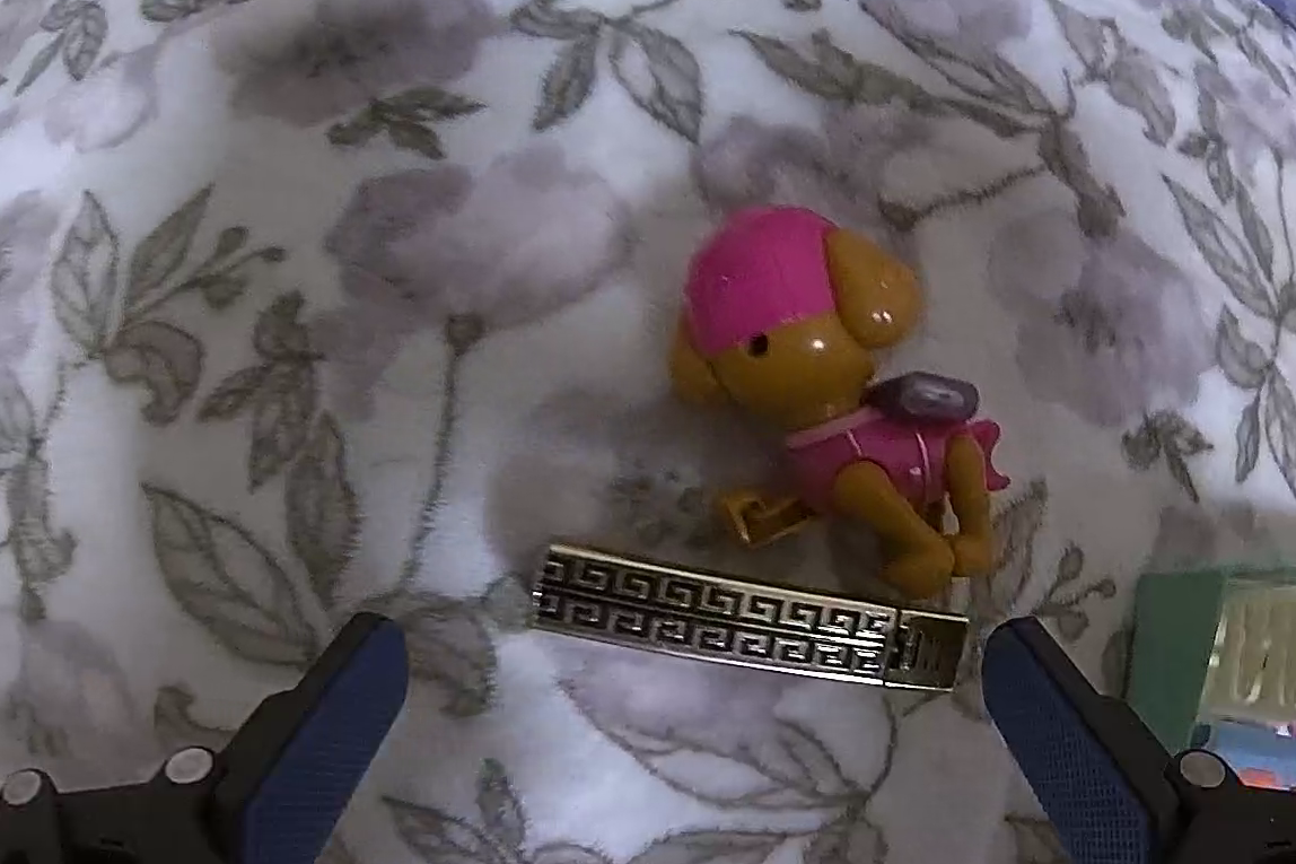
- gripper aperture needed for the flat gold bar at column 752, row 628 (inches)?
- 0.6 in
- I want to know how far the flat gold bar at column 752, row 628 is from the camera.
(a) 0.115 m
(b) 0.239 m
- (a)
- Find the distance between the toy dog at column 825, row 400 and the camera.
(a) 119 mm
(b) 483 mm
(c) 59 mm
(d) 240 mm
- (a)
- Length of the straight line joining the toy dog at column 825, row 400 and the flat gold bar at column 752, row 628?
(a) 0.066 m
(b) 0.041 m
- (b)
